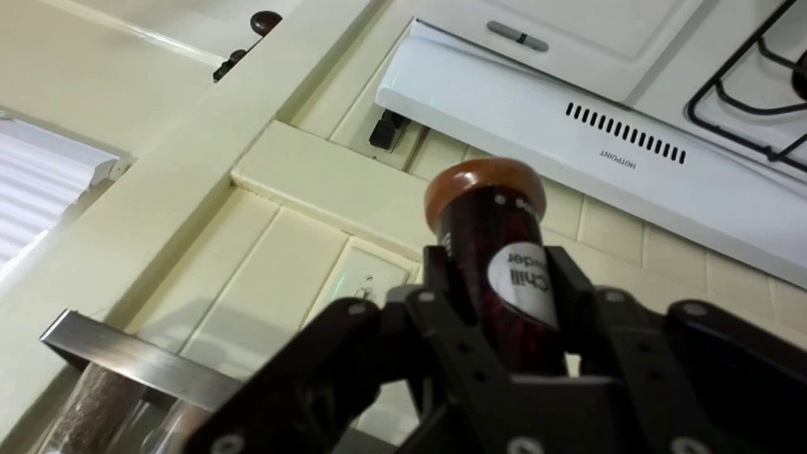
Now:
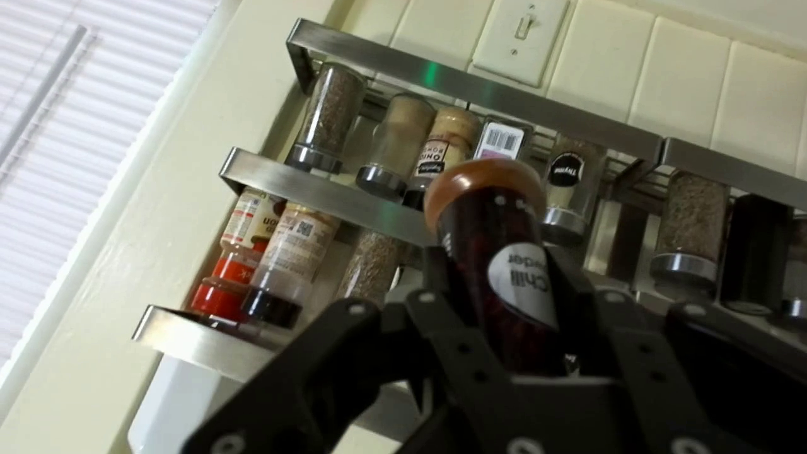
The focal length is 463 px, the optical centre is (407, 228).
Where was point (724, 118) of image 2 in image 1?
hidden
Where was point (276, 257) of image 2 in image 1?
out of view
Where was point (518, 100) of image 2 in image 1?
hidden
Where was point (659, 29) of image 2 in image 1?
hidden
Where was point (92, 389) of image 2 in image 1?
out of view
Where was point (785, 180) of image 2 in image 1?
out of view
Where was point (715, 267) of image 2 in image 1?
out of view
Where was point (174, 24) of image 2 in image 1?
out of view
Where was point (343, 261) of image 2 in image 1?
out of view
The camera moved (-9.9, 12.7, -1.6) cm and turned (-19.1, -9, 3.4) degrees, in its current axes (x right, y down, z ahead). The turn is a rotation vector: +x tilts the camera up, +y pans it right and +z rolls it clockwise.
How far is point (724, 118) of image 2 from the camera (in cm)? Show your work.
Match in image 1: hidden, so can't triangulate
Depth ≈ 47.0 cm
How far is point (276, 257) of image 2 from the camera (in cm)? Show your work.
Match in image 1: out of view, so can't triangulate
Depth ≈ 33.9 cm
